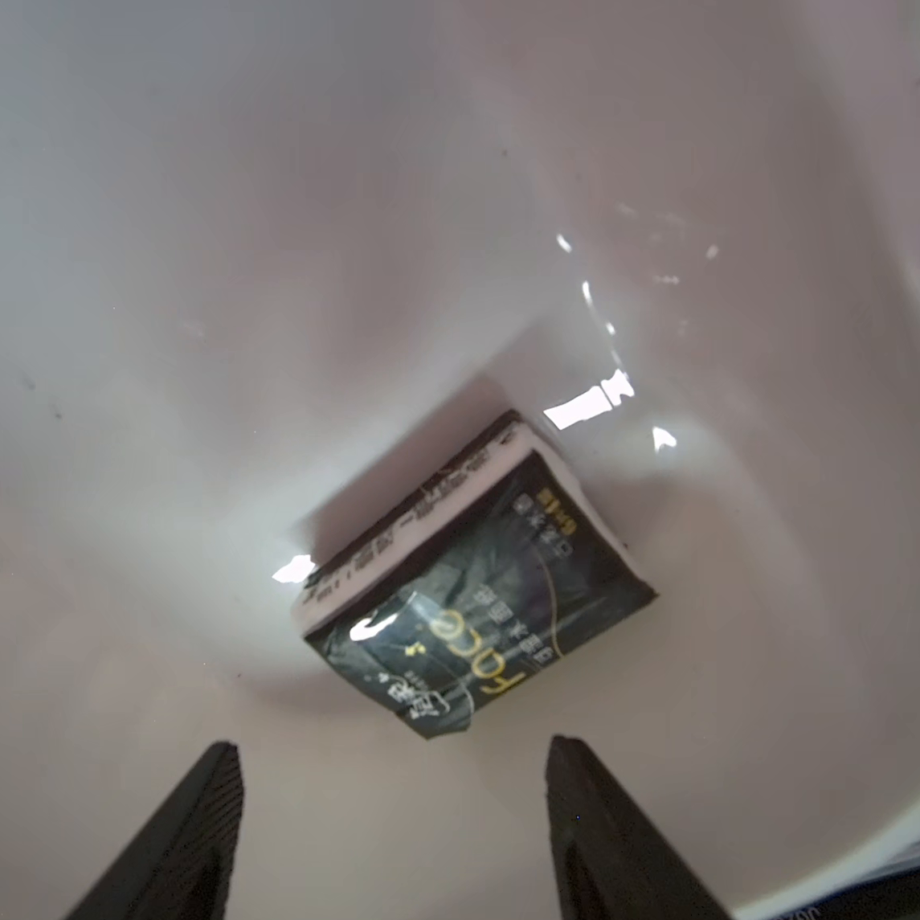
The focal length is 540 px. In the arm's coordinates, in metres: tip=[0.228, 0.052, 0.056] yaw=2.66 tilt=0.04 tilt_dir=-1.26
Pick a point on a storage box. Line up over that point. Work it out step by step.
Storage box: pixel (55, 327)
Going straight down, the gripper lands at: (401, 660)
Offset right in the image: about -0.072 m
Offset up in the image: about 0.063 m
Image right, in the arm's axes = (cos(yaw), sin(yaw)) = (cos(2.66), sin(2.66)) = (-0.886, 0.463)
Image up, in the arm's axes = (-sin(yaw), cos(yaw)) = (-0.463, -0.886)
Move = offset right * image right + offset up * image up = -0.072 * (-0.886, 0.463) + 0.063 * (-0.463, -0.886) = (0.035, -0.089) m
New position = tip + move = (0.228, 0.052) + (0.035, -0.089) = (0.263, -0.037) m
Distance to move = sqrt(0.035^2 + (-0.089)^2) = 0.096 m
Lined up already (within 0.02 m)? 0.096 >= 0.02, so no
